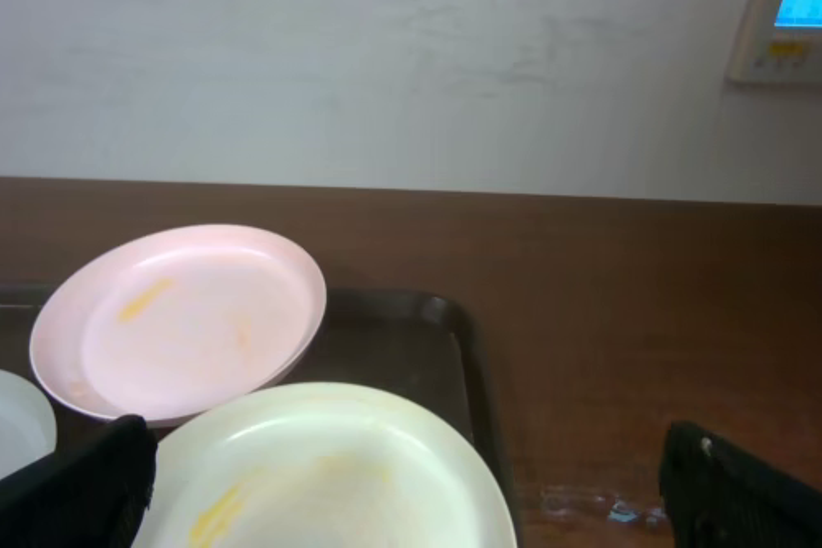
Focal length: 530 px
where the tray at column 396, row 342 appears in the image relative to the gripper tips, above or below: Above.
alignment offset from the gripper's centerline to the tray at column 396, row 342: Left 0.007 m, then down 0.149 m.
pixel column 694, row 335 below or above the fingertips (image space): Above.
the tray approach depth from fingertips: 0.251 m.
